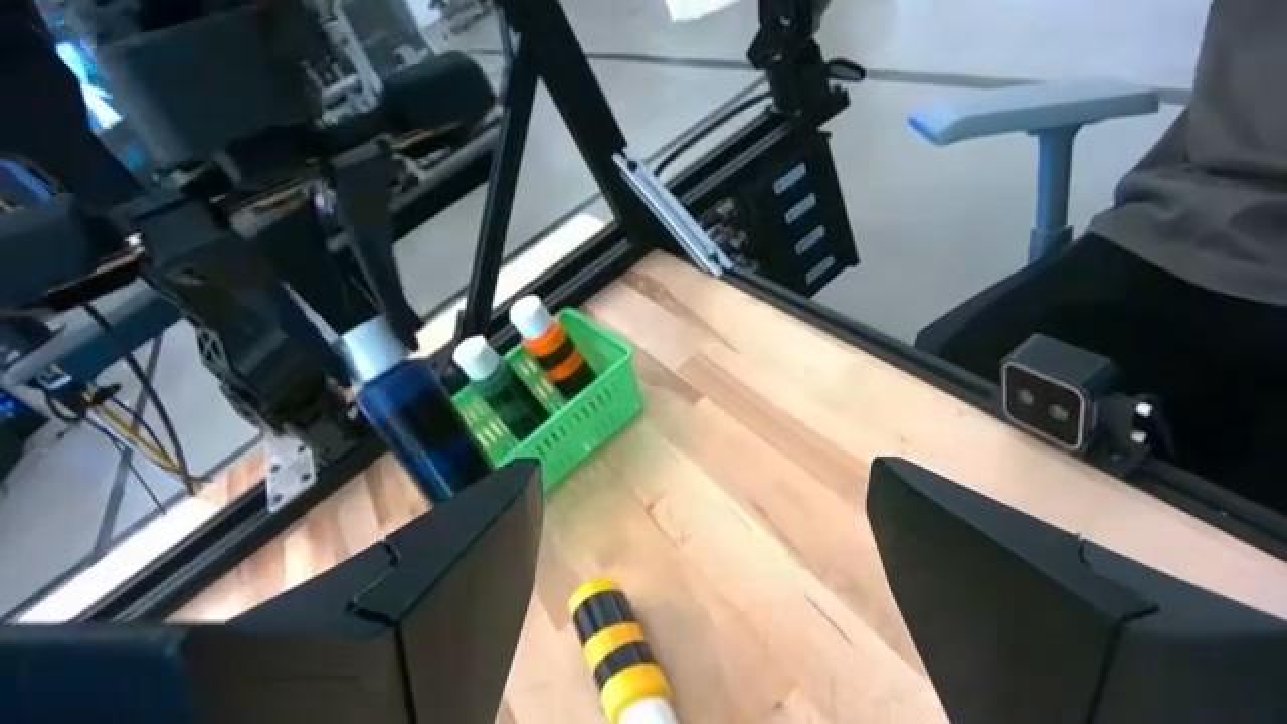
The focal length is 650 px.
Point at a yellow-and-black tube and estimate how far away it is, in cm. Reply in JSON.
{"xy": [632, 684], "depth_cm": 31.8}
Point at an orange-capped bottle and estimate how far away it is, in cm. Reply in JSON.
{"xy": [552, 348], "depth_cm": 50.3}
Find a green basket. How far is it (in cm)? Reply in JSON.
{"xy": [584, 423], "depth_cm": 46.8}
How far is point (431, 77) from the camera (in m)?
0.258
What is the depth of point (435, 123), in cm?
26.2
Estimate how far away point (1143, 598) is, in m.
0.062
